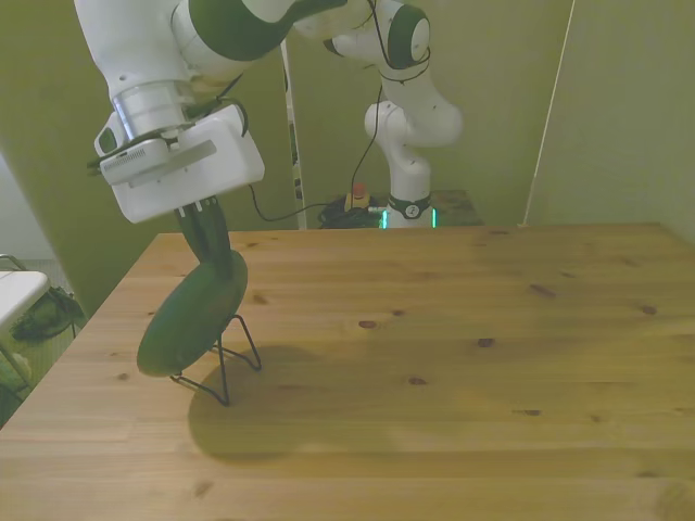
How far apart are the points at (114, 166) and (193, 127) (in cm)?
12.7
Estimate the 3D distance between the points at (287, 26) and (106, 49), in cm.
18.5
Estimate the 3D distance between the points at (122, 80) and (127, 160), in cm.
8.9
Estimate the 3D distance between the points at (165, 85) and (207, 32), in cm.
6.9
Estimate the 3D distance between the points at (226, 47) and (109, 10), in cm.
11.3
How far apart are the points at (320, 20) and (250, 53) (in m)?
0.21
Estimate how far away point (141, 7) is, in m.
0.43
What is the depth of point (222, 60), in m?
0.47
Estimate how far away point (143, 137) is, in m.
0.46
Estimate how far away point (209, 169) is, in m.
0.45
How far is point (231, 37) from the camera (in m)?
0.43
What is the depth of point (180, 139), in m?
0.45
